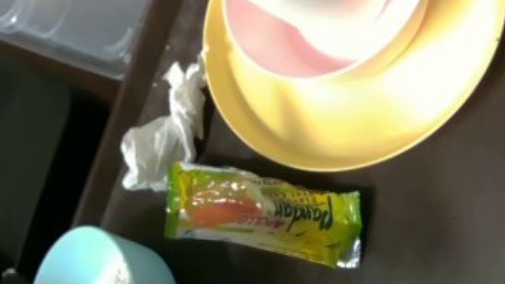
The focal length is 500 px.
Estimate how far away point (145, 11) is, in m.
0.38
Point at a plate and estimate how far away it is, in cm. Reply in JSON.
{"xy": [321, 124], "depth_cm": 29.8}
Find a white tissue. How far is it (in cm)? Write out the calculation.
Pixel: (157, 144)
Opposite edges: (130, 189), (205, 77)
Size in the image = √((205 - 130)² + (189 - 77)²) = 135 px
Actual size ≈ 9.0 cm
Distance from the camera = focal length × actual size / size in the image = 500 × 9.0 / 135 = 33.3 cm
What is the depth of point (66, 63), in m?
0.42
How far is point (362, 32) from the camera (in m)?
0.26
